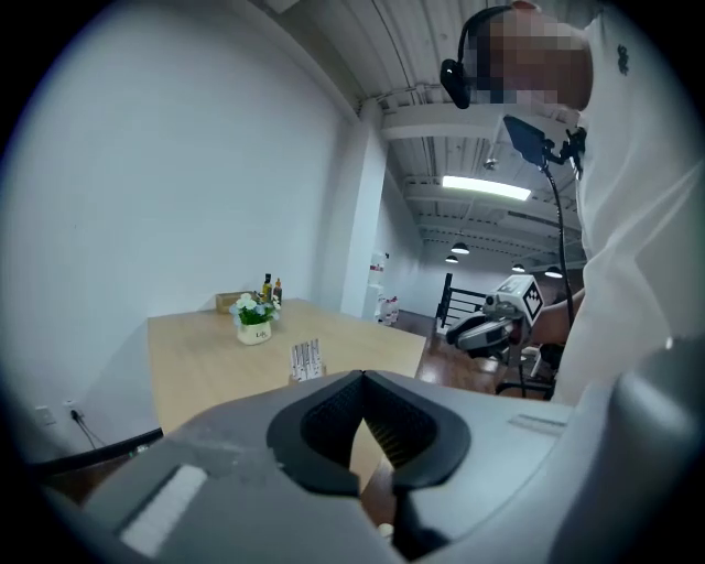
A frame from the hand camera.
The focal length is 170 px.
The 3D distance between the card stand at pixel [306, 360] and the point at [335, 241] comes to 1.21 meters.
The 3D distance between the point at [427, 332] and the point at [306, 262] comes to 2.71 meters.
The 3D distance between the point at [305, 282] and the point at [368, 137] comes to 1.47 meters.
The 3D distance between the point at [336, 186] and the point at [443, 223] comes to 3.49 meters.
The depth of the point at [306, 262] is 1.31 meters.
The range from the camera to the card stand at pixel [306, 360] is 0.38 meters.
